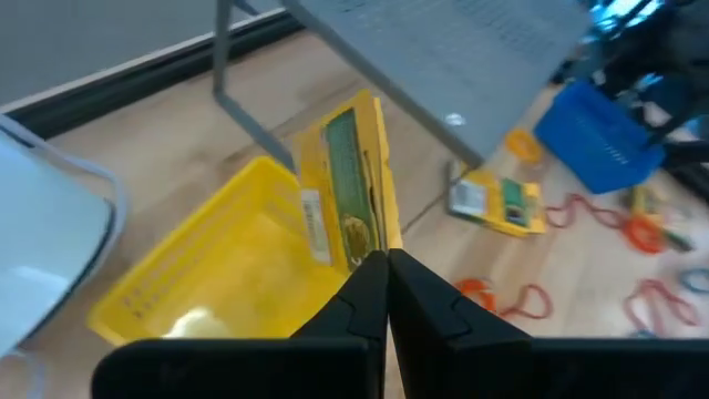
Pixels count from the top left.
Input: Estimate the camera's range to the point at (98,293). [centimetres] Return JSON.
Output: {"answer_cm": 24.3}
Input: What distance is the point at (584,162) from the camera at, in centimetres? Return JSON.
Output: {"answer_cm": 48.3}
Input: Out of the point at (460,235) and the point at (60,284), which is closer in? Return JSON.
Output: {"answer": "point at (60,284)"}
